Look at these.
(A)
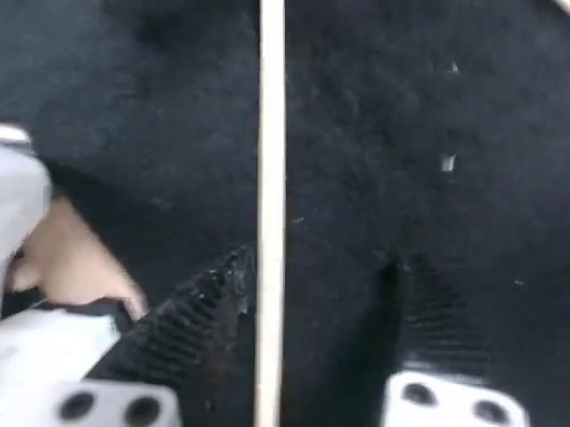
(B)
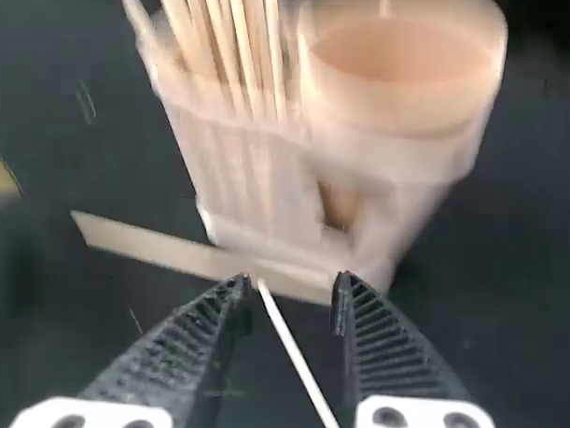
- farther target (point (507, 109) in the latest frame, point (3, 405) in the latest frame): Point (507, 109) in the latest frame
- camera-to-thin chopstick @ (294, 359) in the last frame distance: 26.0 cm
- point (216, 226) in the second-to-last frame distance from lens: 12.3 cm
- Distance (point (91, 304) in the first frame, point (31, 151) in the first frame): 5.2 cm
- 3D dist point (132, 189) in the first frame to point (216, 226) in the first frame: 2.8 cm
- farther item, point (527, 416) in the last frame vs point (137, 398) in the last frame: Point (527, 416) in the last frame
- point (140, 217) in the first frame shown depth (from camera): 12.4 cm
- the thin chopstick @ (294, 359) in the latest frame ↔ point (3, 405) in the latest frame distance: 17.5 cm
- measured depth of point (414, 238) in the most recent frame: 29.1 cm
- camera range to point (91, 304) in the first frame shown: 13.5 cm
